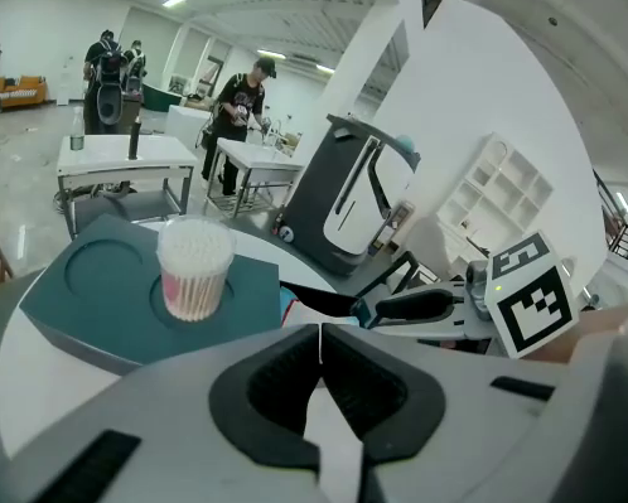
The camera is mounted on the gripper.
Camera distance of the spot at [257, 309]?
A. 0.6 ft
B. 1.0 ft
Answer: A
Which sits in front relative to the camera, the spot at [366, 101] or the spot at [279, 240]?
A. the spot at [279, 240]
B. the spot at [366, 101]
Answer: A
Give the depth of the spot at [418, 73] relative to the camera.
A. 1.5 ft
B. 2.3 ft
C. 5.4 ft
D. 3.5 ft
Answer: C
